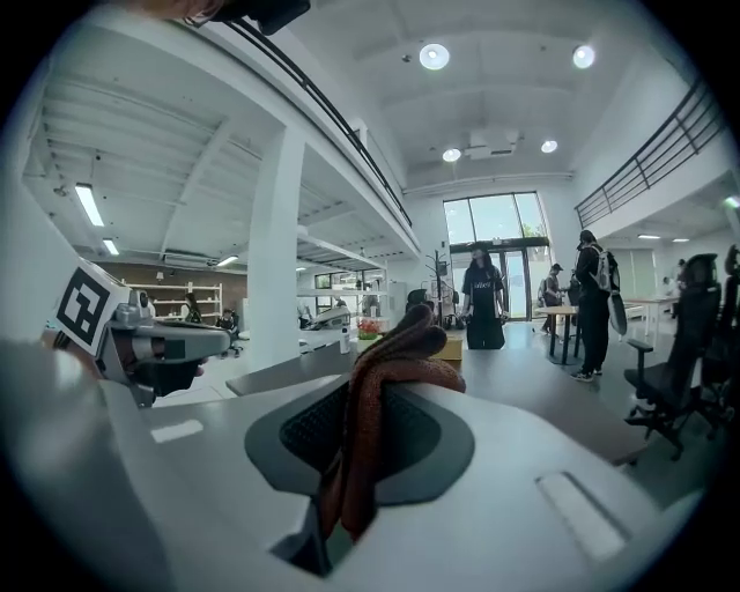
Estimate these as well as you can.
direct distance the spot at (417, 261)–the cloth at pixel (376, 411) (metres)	5.93
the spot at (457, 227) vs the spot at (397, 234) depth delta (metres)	1.73
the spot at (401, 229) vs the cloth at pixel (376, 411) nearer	cloth at pixel (376, 411)
